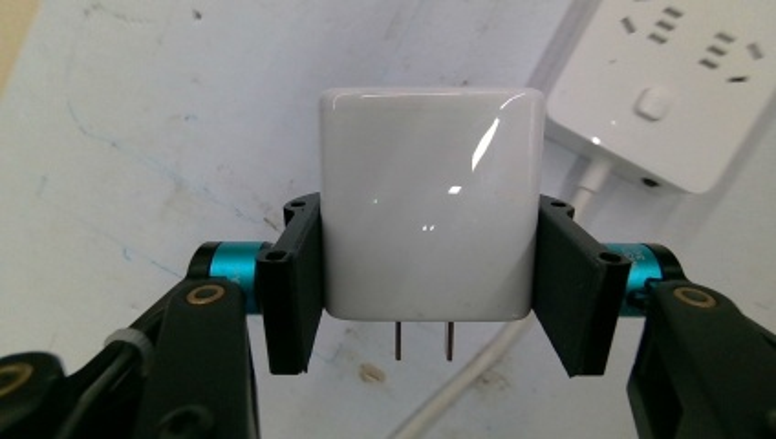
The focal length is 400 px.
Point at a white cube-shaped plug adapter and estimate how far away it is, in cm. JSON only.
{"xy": [427, 200], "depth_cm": 8.8}
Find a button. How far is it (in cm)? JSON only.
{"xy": [652, 103], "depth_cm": 17.9}
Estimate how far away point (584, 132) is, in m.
0.184
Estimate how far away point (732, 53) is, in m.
0.177
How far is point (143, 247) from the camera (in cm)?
24.0
